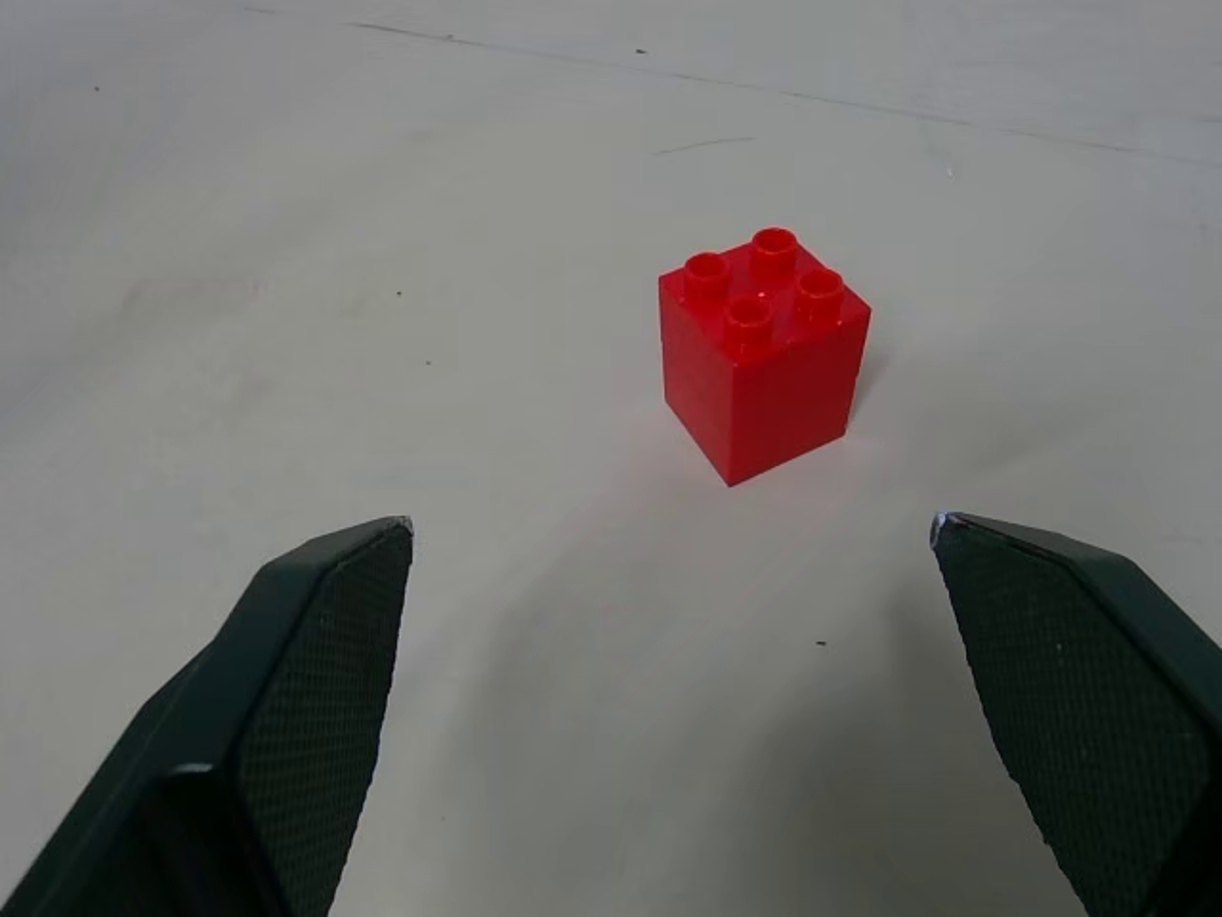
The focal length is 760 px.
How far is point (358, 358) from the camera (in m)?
0.197
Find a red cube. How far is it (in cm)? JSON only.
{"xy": [766, 354], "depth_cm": 13.4}
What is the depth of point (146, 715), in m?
0.060
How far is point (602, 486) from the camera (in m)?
0.162
